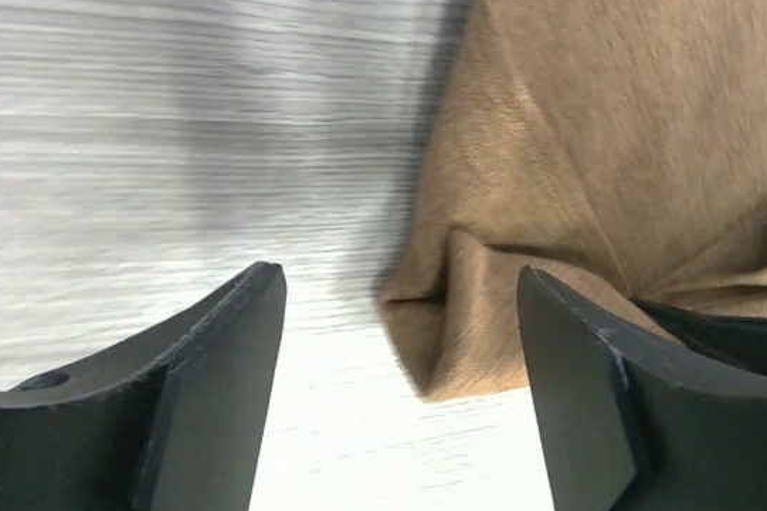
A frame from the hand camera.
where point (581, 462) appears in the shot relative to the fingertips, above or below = below
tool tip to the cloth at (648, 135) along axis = 7.8 centimetres
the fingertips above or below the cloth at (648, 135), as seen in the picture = below
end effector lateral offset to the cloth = right 9.5 centimetres
